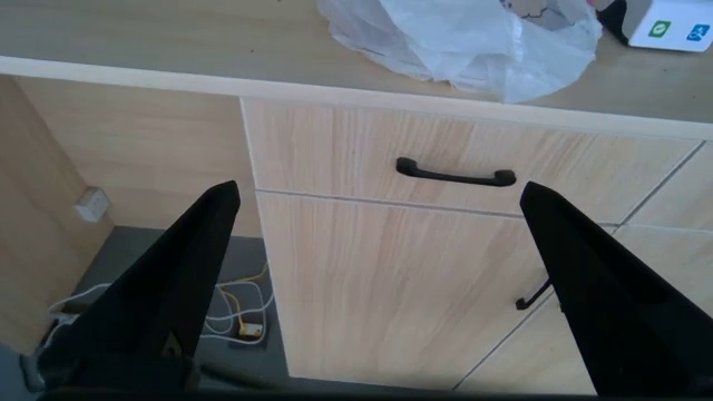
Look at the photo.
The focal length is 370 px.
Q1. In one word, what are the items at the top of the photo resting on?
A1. Countertop

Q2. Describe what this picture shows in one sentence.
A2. Two black gripper fingers are in front of a pale wood-grain cabinet with black handles, with a crumpled white plastic bag on top and some cables on the floor to the left.

Q3. What is the depth separation between the surface at column 435, row 41 and the surface at column 105, row 238, the farther of the two (m)? Digits only.
A3. 0.974

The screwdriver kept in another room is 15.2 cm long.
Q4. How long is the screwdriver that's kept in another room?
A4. The screwdriver is 15.2 cm long.

